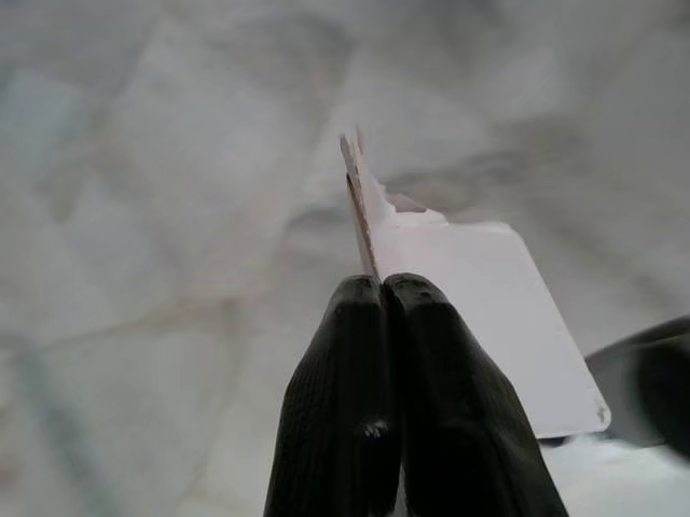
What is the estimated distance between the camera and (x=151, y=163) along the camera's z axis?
841mm

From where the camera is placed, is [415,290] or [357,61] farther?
[357,61]

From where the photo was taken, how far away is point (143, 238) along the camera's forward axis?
838 millimetres

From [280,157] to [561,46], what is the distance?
24.05 inches

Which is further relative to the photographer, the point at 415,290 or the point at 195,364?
the point at 195,364

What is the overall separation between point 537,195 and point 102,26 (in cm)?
91.0

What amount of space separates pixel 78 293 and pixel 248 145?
0.43 metres

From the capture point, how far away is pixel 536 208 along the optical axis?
861 mm

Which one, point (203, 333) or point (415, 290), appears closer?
point (415, 290)

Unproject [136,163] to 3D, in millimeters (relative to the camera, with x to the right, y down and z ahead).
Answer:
(-407, -174, 840)

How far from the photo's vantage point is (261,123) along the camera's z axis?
0.85 metres

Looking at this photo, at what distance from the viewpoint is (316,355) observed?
68 mm

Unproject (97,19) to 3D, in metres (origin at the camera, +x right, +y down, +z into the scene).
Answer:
(-0.491, -0.456, 0.859)

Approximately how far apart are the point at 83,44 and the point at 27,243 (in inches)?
15.71

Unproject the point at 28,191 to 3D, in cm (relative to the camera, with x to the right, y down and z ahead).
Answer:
(-60.8, -11.9, 83.3)

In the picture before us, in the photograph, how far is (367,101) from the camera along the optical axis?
2.805 ft

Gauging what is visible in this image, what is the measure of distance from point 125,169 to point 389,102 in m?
0.52

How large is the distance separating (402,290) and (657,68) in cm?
110.0

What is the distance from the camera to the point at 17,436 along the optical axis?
821 mm

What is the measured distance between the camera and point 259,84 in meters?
0.85

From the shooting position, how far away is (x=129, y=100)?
0.85 meters
